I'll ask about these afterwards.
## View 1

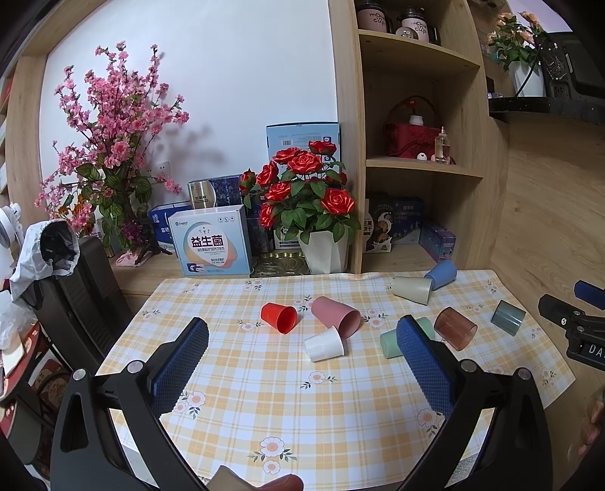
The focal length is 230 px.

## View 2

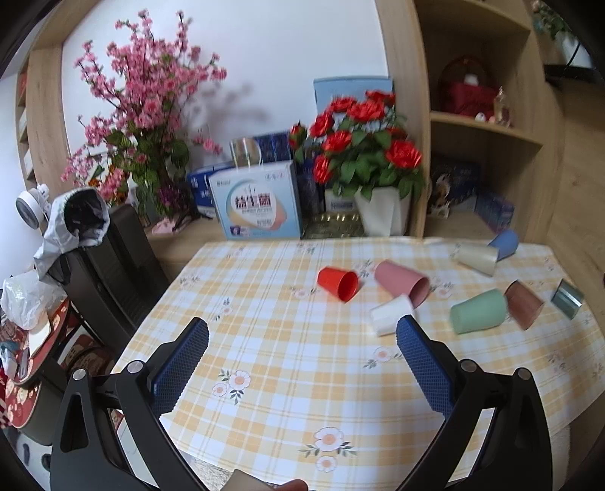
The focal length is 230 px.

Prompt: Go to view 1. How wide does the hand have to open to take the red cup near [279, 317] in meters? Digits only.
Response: 0.060

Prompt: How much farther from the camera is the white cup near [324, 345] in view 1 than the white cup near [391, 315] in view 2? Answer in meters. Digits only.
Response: 0.068

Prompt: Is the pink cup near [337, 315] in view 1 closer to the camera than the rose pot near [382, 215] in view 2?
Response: Yes

